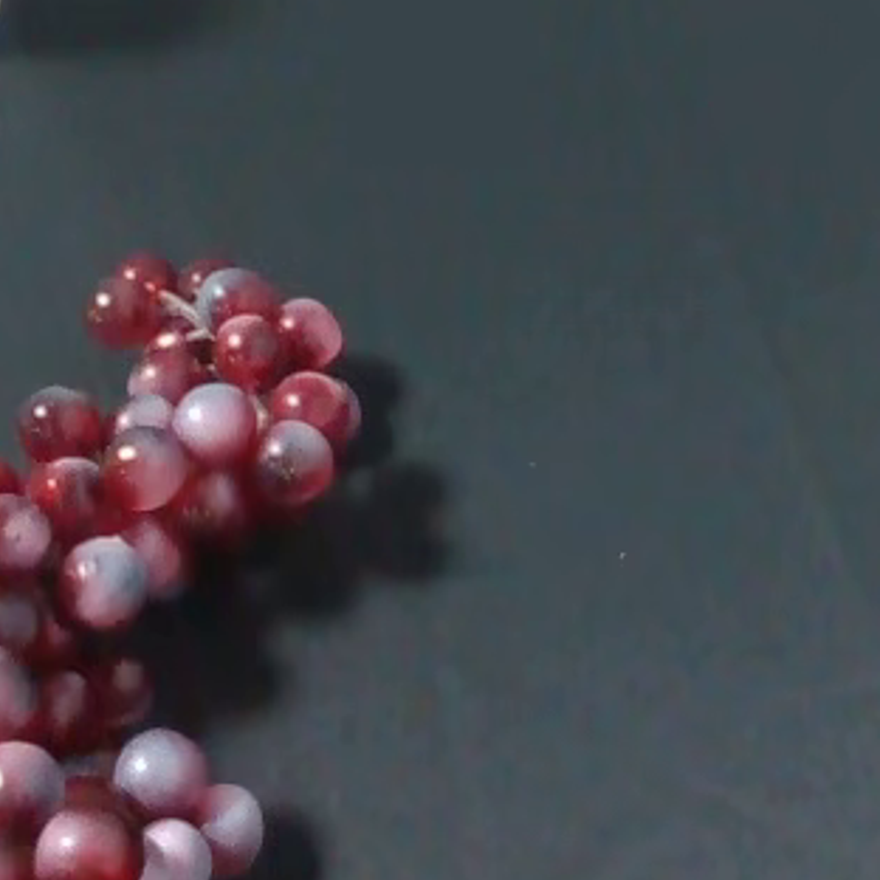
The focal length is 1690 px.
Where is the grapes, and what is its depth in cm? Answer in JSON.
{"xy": [91, 613], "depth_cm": 37.6}
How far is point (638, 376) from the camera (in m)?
0.469
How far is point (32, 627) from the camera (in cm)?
37.1
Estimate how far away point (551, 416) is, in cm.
46.3
